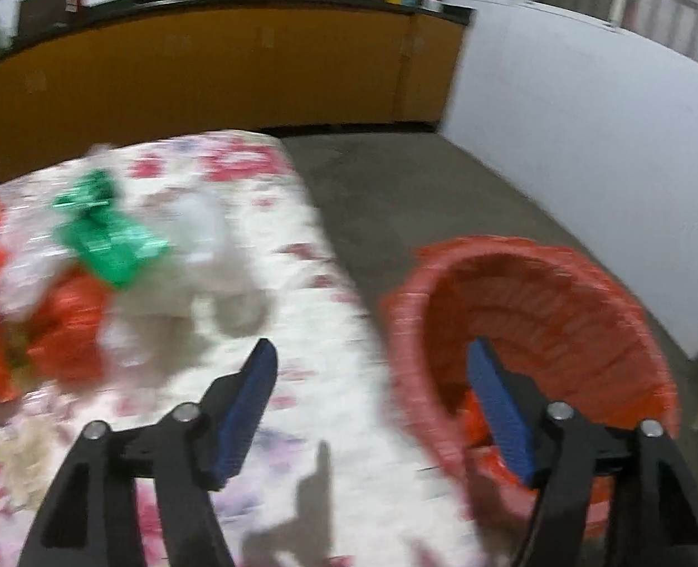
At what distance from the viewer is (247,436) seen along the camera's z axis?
84 millimetres

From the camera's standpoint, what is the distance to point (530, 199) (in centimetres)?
151.1

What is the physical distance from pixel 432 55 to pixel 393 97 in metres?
0.346

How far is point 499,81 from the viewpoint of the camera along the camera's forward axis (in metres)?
1.454

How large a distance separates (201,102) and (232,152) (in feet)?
4.189

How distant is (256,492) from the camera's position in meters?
0.148

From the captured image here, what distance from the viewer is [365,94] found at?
5.383 feet

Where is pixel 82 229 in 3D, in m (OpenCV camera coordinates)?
(-0.148, -0.026, 0.145)

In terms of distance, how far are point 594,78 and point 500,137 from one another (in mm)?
652

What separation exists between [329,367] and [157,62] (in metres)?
1.600

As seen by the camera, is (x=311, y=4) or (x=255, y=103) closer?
(x=311, y=4)

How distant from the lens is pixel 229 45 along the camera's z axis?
119.7 centimetres

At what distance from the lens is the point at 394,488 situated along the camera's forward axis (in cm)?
15.5

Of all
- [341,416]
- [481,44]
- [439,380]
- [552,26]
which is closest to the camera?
[341,416]

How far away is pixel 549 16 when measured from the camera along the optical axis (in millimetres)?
1023

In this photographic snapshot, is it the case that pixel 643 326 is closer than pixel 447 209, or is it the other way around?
pixel 643 326

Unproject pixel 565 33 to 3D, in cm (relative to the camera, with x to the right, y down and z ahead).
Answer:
(96.2, -112.1, 99.8)

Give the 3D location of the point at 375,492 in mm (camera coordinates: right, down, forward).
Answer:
(12, 109, 153)

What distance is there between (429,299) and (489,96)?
5.852ft

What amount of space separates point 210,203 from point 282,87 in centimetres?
155.6

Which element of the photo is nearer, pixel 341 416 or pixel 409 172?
pixel 341 416

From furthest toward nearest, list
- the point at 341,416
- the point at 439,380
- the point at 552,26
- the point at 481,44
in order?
the point at 481,44 > the point at 552,26 > the point at 439,380 > the point at 341,416

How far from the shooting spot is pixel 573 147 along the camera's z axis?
1195 mm
